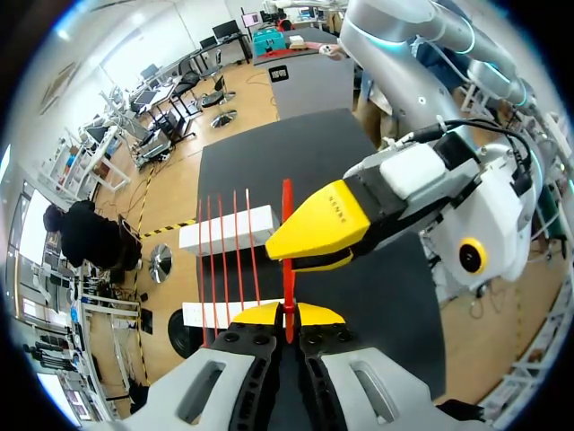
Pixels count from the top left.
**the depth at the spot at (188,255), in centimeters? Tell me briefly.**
Along the camera's viewing axis, the spot at (188,255) is 145.9 cm out.

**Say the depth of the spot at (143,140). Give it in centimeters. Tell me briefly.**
The estimated depth of the spot at (143,140) from the camera is 182.9 cm.

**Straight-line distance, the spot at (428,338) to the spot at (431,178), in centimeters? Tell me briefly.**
Taking depth into account, the spot at (428,338) and the spot at (431,178) are 55.0 cm apart.

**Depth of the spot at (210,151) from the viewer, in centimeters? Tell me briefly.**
The camera is separated from the spot at (210,151) by 75.3 cm.

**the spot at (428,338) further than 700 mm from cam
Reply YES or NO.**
NO.

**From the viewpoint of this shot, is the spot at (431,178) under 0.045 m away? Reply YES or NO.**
NO.

